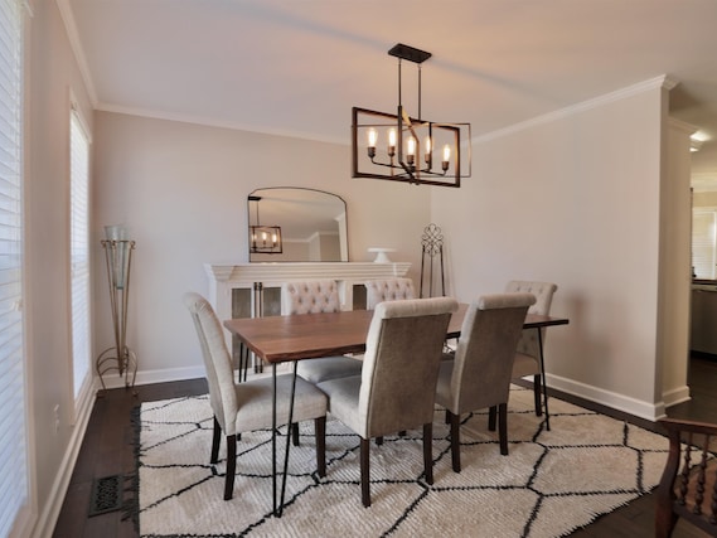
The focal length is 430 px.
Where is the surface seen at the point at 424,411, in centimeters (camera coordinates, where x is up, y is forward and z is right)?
(-71, 215, 33)

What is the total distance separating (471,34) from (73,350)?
2.99 meters

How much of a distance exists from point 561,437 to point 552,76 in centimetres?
246

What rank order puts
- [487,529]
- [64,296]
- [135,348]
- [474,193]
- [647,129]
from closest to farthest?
[487,529]
[64,296]
[647,129]
[135,348]
[474,193]

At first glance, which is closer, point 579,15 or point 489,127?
point 579,15

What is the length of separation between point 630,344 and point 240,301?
3.30m

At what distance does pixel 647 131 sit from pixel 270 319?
3.02m

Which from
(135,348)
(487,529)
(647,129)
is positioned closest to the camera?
(487,529)

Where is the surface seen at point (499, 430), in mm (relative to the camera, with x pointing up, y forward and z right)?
(-939, 2512, 821)

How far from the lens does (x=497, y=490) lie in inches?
84.3

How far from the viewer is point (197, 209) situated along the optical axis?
3.99 metres

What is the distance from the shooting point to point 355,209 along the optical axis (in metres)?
4.86

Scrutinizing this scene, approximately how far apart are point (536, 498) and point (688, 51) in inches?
108

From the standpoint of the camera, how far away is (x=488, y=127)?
430cm

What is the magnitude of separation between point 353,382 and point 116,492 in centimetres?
129

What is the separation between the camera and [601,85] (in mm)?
3200

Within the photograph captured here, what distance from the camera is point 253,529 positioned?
1.82 meters

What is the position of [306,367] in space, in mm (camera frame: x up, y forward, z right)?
(-657, 2862, -346)

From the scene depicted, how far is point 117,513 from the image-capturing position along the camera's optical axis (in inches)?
76.1

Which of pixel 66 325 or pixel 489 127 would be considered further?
pixel 489 127

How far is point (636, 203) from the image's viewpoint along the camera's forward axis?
127 inches

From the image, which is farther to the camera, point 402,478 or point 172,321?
point 172,321

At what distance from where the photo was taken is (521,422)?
118 inches
